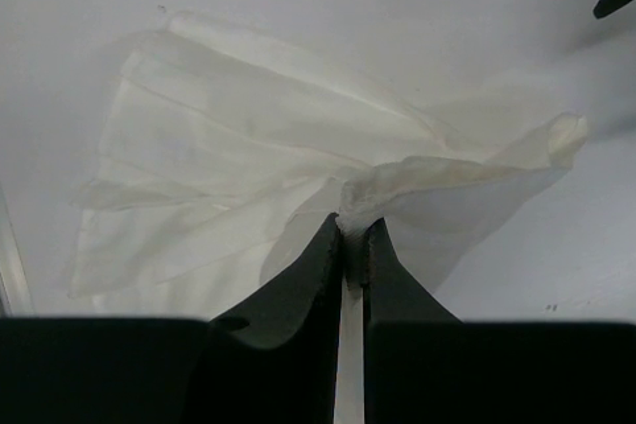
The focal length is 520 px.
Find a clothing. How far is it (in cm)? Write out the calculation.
Position in the image: (243, 160)
Edge pixels: (99, 147), (484, 237)
Apparent span = √((484 - 99)² + (237 - 147)²) = 395 px
True span ≈ 31.6 cm
Depth = focal length × true span / apparent span = 520 × 31.6 / 395 = 41.6 cm
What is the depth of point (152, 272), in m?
0.401
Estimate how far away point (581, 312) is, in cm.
43.3
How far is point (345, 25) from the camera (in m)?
0.434
